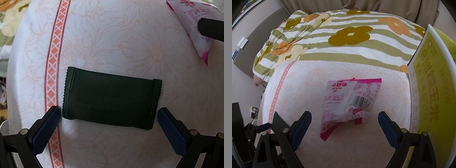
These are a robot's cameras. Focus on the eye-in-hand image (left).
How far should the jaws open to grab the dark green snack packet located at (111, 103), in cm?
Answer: around 5.1 centimetres
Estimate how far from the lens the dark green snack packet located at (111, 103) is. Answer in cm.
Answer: around 11.0 centimetres
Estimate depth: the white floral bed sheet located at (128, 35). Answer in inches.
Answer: around 5.0 inches
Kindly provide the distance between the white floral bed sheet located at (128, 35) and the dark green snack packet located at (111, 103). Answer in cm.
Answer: around 7.9 centimetres
